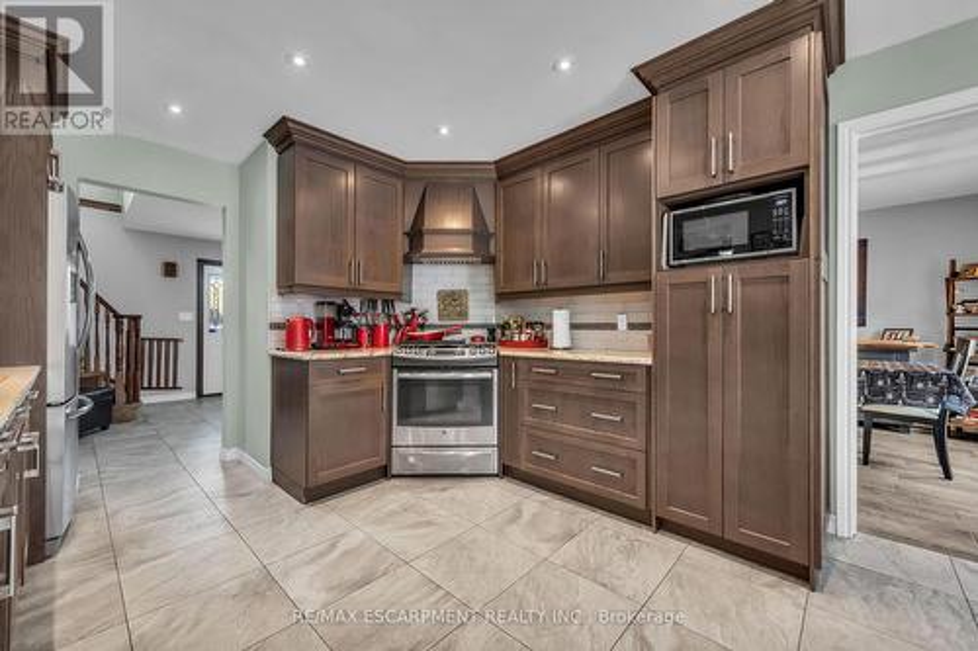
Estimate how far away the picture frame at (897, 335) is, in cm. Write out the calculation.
Opposite edges: (880, 334), (914, 334)
Real span ≈ 39.4 cm
Apparent span = 914 − 880 = 34 px
Focal length ≈ 410 px
Distance = focal length × real span / apparent span = 410 × 39.4 / 34 = 475.1 cm
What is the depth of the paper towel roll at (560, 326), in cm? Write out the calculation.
Opposite edges: (561, 308), (561, 349)
Real span ≈ 31.7 cm
Apparent span = 349 − 308 = 41 px
Distance = focal length × real span / apparent span = 410 × 31.7 / 41 = 317.0 cm
